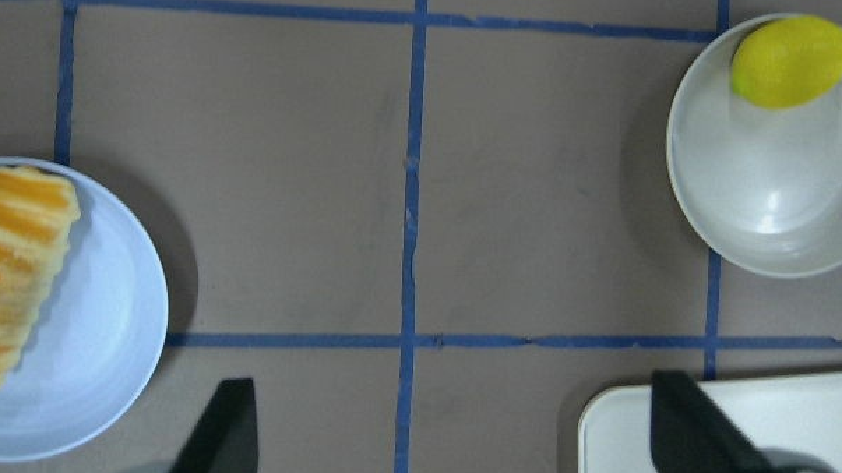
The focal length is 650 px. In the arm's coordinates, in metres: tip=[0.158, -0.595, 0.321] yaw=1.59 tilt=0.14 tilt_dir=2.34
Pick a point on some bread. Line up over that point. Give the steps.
Bread: at (0, 274)
Spot straight below the gripper: (373, 229)
Error right in the picture ≈ -0.238 m
Error up in the picture ≈ -0.015 m
Picture right, in the arm's axes = (cos(yaw), sin(yaw)) = (cos(1.59), sin(1.59)) = (-0.019, 1.000)
Picture up, in the arm's axes = (-sin(yaw), cos(yaw)) = (-1.000, -0.019)
Move = error right × picture right + error up × picture up = -0.238 × (-0.019, 1.000) + (-0.015) × (-1.000, -0.019) = (0.020, -0.238) m
Goal = tip + move = (0.158, -0.595) + (0.020, -0.238) = (0.178, -0.833) m
Length of the move = √(0.020² + (-0.238)²) = 0.239 m
Lined up to begin with (within 0.02 m)? 0.239 ≥ 0.02, so no
